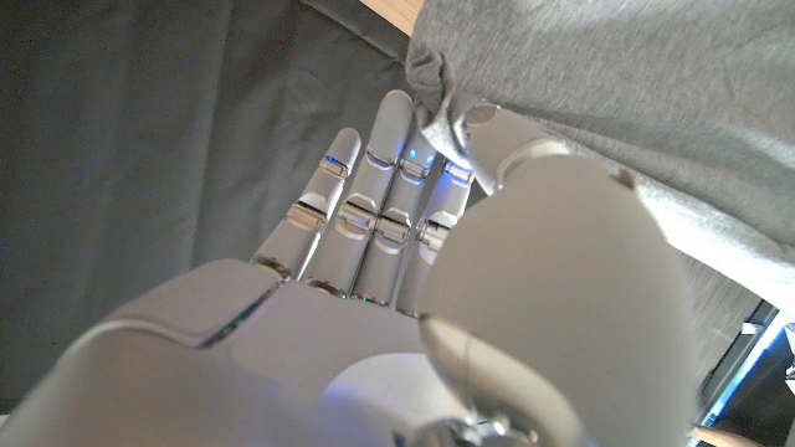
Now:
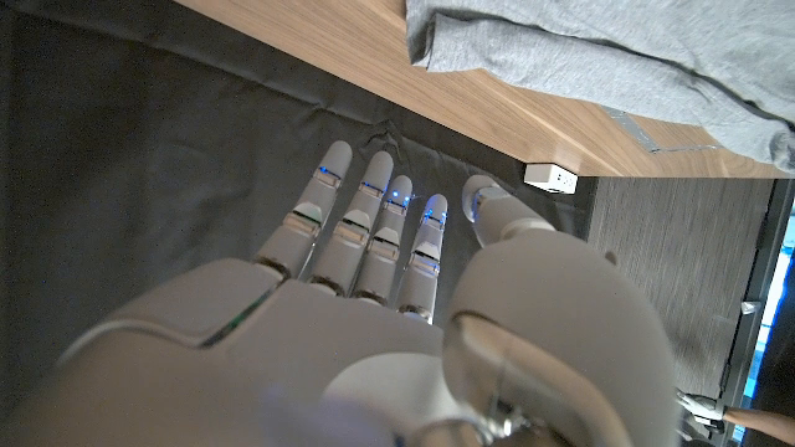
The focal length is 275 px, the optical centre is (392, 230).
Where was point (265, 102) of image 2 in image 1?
[359, 49]
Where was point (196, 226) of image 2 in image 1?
[305, 127]
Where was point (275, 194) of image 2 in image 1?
[354, 117]
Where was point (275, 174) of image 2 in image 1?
[356, 103]
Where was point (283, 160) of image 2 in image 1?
[363, 94]
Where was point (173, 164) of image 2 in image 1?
[299, 82]
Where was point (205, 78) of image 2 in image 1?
[326, 27]
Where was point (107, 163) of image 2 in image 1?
[265, 74]
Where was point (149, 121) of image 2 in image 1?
[291, 51]
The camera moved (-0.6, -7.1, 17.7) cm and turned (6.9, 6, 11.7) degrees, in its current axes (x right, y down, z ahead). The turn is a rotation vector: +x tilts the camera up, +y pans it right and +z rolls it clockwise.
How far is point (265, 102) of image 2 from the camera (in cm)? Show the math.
Match in image 1: (359, 49)
Lens distortion: small, but non-square pixels can throw off triangulation
Estimated depth ~ 36.3 cm
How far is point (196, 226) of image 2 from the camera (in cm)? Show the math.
Match in image 1: (305, 127)
Lens distortion: small, but non-square pixels can throw off triangulation
Estimated depth ~ 33.9 cm
